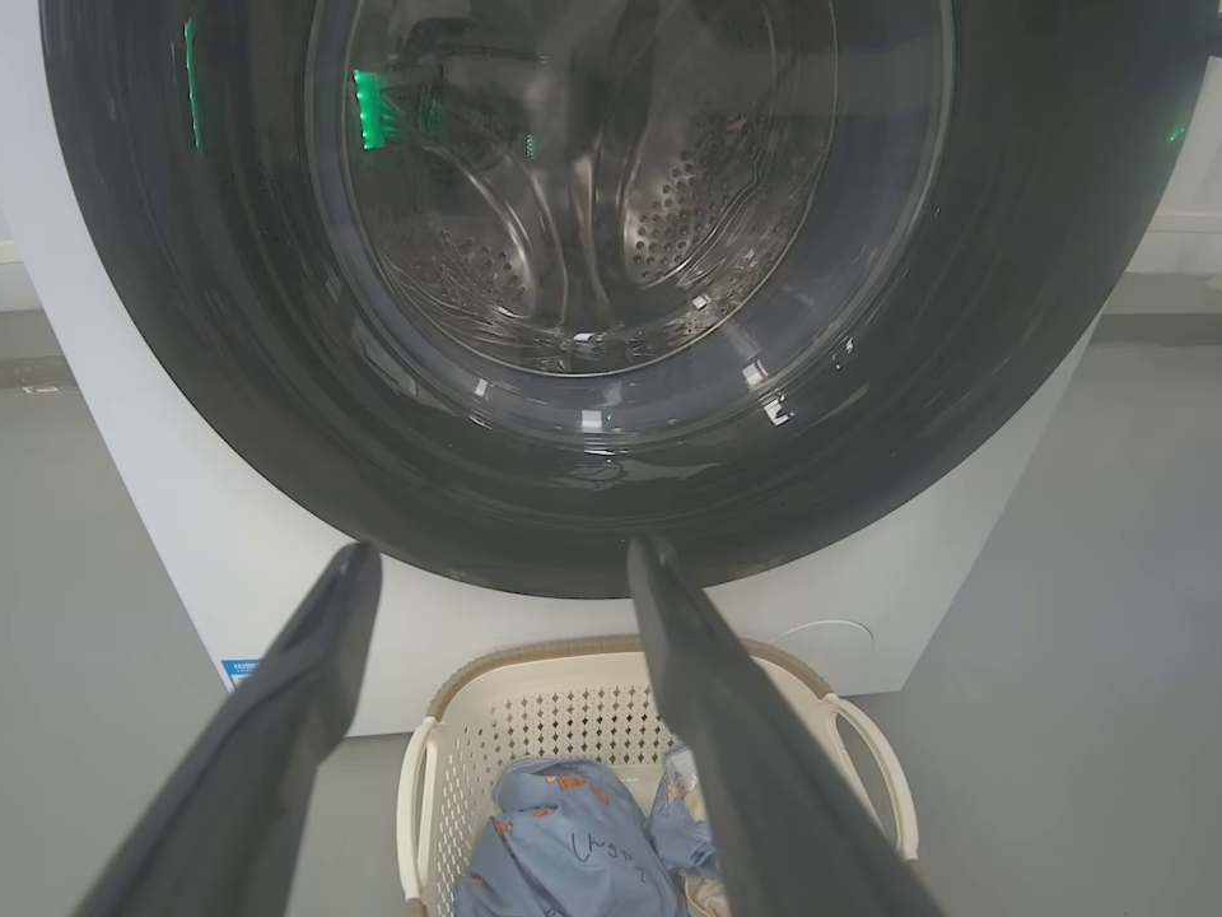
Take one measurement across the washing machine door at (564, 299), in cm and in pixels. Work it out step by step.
True size: about 46.0 cm
Edge pixels: (121, 299), (1106, 299)
Apparent size = 1106 - 121 = 985 px
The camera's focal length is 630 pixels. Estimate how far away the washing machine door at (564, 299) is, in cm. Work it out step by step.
Distance = focal length * true size / apparent size = 630 * 46.0 / 985 = 29.4 cm
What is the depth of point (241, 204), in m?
0.28
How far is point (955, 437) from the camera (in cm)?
33.5
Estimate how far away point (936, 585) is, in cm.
46.8
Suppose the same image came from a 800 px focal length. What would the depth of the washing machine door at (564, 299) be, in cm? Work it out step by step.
Distance = focal length * true size / apparent size = 800 * 46.0 / 985 = 37.4 cm
